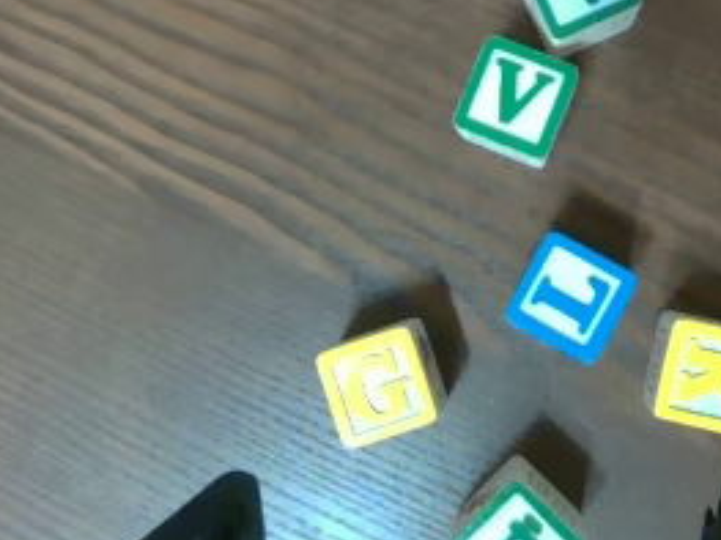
> Told to pick the object farther right in the photo, which should the robot choose: the yellow block @ x=376, y=371 or the blue cube @ x=571, y=300?
The blue cube.
> Is the blue cube @ x=571, y=300 closer to the image's right edge than to its left edge?
Yes.
